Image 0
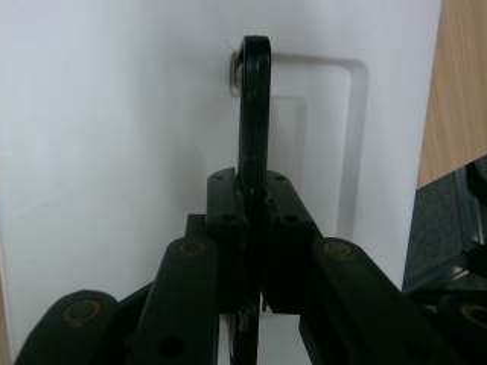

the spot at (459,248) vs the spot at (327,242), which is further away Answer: spot at (459,248)
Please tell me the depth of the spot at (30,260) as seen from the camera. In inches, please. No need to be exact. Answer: 9
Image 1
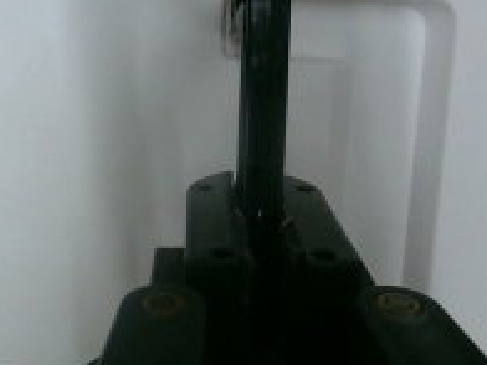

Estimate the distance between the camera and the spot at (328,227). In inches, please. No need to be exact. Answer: 4
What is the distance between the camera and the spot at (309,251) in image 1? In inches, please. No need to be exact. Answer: 3
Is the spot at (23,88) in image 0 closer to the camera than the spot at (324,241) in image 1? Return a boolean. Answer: False
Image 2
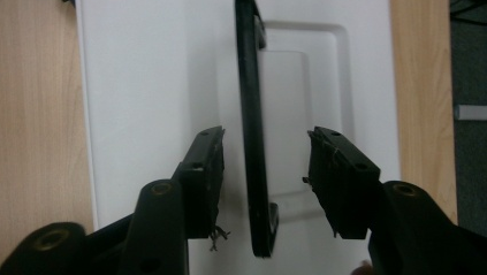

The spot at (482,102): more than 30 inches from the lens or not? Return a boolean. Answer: True
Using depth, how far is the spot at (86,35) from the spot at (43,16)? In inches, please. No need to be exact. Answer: 6
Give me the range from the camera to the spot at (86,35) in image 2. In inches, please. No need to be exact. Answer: 5
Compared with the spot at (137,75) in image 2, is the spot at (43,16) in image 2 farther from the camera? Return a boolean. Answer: True
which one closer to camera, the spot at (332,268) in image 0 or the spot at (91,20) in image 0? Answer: spot at (332,268) in image 0
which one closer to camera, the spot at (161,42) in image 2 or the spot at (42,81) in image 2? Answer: spot at (161,42) in image 2
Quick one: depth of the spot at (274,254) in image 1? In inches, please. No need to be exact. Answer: 4
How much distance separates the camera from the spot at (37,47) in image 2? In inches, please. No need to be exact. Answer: 9
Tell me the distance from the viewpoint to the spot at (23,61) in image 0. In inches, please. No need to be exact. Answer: 8
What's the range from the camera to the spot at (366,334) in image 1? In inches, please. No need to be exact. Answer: 3
